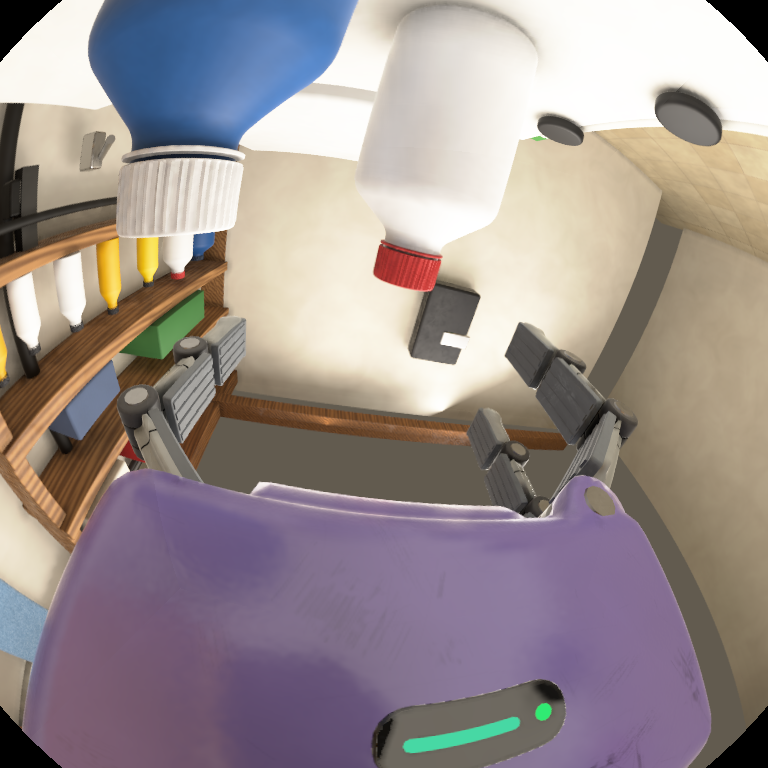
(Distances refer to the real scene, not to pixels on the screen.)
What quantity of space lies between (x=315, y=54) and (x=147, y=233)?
0.068 metres

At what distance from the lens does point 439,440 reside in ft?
7.095

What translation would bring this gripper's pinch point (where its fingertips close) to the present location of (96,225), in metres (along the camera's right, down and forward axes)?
(-0.983, -0.533, 0.446)

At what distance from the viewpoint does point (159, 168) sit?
1.88 inches

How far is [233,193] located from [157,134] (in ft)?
0.106

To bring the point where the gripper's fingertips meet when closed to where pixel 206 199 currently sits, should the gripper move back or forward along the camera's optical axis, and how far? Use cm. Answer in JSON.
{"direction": "back", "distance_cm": 8.4}

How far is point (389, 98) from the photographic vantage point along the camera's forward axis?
5.08 inches

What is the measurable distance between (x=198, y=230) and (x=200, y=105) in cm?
3.6

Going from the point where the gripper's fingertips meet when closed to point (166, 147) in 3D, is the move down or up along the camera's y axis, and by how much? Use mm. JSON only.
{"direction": "up", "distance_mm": 48}

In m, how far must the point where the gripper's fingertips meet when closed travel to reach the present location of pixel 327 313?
1.934

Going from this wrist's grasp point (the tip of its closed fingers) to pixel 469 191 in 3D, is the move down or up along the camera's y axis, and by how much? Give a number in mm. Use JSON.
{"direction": "up", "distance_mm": 103}

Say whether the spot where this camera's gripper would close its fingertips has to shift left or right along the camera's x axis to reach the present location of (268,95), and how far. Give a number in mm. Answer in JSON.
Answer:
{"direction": "left", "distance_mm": 27}

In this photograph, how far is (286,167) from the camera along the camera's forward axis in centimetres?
141.2

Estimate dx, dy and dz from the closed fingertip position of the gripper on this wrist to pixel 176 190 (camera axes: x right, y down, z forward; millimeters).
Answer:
(-49, -39, -92)

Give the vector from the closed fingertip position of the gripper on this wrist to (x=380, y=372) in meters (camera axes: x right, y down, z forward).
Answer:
(-0.022, -0.075, 2.144)

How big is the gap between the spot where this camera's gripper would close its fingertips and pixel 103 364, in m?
1.072

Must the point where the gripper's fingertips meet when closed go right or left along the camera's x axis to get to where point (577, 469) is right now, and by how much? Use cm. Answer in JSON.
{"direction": "right", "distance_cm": 5.2}

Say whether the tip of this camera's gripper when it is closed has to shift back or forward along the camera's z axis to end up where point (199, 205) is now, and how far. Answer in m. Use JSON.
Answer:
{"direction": "back", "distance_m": 0.085}

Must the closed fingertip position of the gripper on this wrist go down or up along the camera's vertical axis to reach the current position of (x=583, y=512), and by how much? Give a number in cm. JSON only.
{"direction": "down", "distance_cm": 3.4}

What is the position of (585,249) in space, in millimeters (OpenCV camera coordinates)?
(1560, -1042, 1814)
